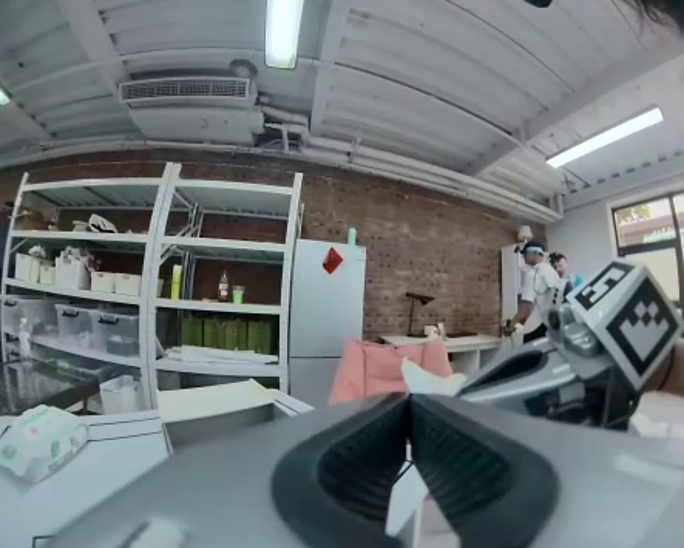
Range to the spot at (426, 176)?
232.9 cm
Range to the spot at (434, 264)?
254.1 cm
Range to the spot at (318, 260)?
173.2 cm
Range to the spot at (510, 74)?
119.4 cm
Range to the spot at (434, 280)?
252.2 cm
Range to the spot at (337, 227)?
242.3 cm
